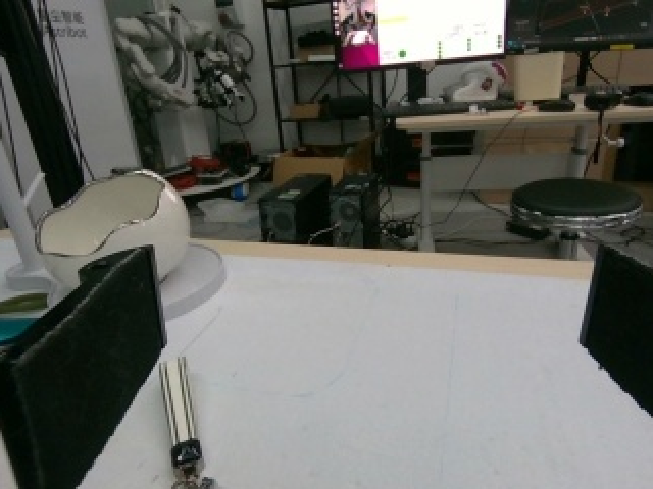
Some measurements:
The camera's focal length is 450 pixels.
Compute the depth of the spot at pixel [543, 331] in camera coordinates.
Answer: 33.3 centimetres
